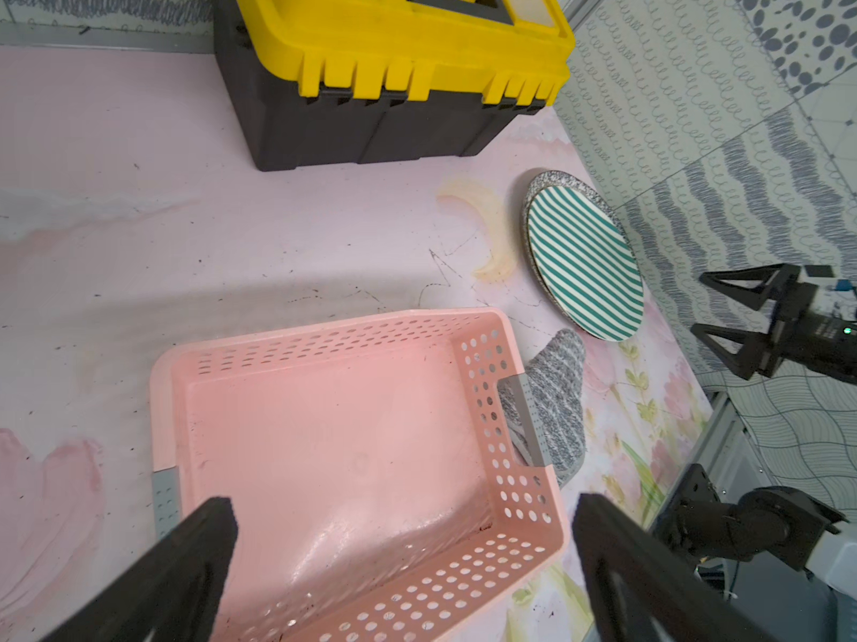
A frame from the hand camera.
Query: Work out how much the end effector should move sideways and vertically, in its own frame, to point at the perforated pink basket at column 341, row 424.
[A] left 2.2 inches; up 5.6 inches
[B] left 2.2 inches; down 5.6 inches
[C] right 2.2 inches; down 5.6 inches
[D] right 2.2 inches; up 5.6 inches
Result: B
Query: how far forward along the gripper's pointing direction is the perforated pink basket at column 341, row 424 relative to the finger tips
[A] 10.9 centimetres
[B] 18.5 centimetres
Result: B
